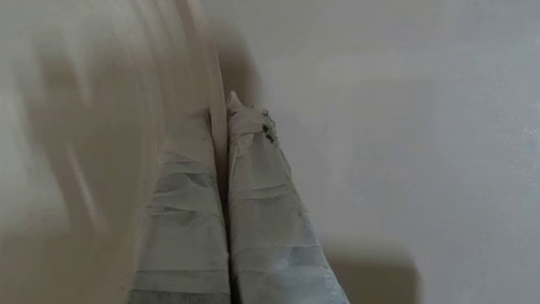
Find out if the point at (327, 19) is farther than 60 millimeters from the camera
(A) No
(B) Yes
(B) Yes

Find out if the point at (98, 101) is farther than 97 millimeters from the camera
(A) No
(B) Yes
(B) Yes

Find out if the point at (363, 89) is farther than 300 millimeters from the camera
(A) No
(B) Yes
(A) No

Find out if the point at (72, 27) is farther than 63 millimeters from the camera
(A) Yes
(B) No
(A) Yes

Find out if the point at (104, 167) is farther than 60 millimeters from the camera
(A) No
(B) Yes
(B) Yes

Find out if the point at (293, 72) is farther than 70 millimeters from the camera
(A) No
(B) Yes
(B) Yes

